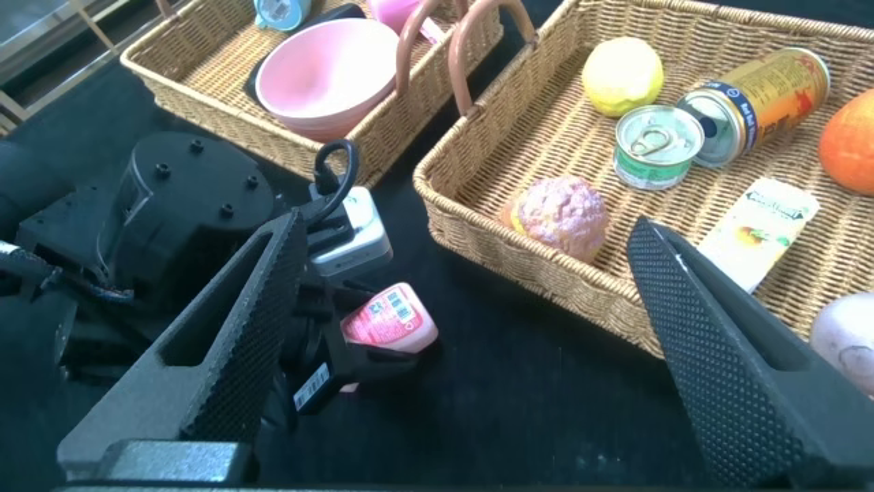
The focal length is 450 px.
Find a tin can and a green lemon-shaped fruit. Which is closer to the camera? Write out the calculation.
Tin can: at (751, 104), depth ≈ 32.8 cm
Green lemon-shaped fruit: at (623, 74), depth ≈ 38.3 cm
Depths: 32.8 < 38.3
Closer to the camera: tin can
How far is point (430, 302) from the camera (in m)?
0.363
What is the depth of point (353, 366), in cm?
26.1
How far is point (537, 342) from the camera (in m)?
0.328
